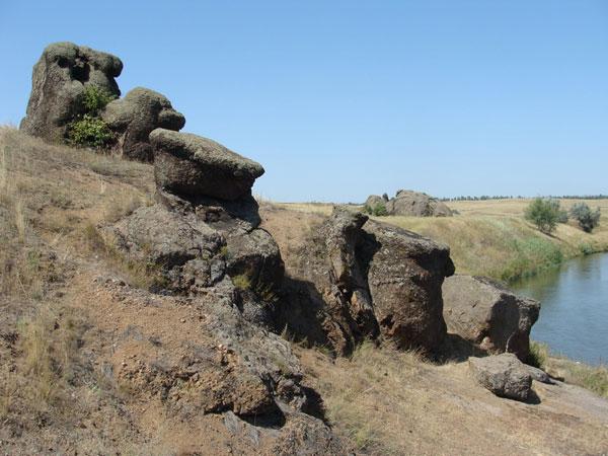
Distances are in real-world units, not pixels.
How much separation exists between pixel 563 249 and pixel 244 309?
5348cm

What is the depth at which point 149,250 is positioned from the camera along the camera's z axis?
350 inches

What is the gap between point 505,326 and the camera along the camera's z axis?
50.0ft

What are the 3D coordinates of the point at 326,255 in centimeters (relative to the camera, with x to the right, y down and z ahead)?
(48, 59, 1273)

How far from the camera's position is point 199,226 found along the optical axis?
392 inches

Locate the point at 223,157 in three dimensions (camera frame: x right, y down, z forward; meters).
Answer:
(-1.45, -1.27, 10.80)

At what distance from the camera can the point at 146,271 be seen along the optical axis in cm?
862

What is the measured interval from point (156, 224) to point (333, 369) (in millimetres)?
3864

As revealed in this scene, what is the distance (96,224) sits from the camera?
9.37 metres

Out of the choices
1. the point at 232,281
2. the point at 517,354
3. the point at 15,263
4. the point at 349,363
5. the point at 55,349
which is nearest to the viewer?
the point at 55,349

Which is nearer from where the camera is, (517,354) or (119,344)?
(119,344)

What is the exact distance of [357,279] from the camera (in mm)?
12781

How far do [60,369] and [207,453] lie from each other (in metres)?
1.70

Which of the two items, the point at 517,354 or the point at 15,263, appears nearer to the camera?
the point at 15,263

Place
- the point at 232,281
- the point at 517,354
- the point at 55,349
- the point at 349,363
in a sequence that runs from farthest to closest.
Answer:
the point at 517,354
the point at 349,363
the point at 232,281
the point at 55,349

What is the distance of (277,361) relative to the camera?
775 centimetres

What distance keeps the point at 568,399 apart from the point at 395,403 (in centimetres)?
506

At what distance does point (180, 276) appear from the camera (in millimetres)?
8750

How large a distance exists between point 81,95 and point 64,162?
522 cm

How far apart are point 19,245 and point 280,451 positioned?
436 cm

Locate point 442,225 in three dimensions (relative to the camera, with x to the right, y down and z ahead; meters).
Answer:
(10.64, -0.19, 46.22)

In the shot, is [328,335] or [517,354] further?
[517,354]

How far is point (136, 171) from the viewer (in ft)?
47.5
